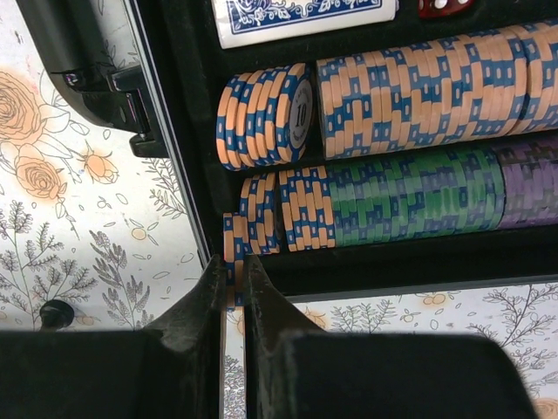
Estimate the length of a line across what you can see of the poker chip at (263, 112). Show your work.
Real size ≈ 3.7 cm
Opposite edges: (257, 71), (271, 164)
Size in the image = √((271 - 257)² + (164 - 71)²) = 94 px
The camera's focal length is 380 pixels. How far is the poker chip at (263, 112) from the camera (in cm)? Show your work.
Distance = focal length · real size / size in the image = 380 · 3.7 / 94 = 15.0 cm
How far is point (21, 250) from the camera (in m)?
0.248
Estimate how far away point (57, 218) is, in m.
0.231
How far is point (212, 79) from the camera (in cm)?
14.3
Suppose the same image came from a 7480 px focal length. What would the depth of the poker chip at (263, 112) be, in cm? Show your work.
Distance = focal length · real size / size in the image = 7480 · 3.7 / 94 = 294.4 cm
